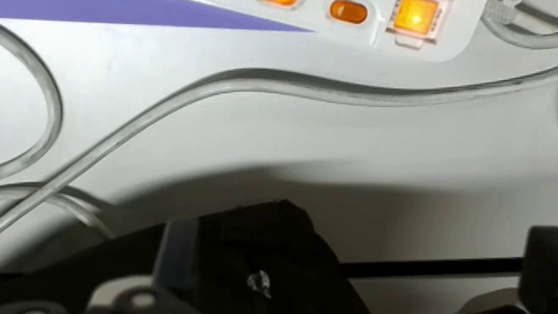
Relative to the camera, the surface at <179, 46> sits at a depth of 15.9 inches.
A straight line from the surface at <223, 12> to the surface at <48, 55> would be 4.6 inches long.
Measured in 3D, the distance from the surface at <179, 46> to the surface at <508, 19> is 8.1 inches.
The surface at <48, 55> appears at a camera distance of 15.6 inches.
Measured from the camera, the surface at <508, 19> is 15.6 inches away.
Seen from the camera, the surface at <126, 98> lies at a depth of 16.3 inches.
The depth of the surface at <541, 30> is 16.1 inches.
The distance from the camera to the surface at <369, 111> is 17.1 inches.
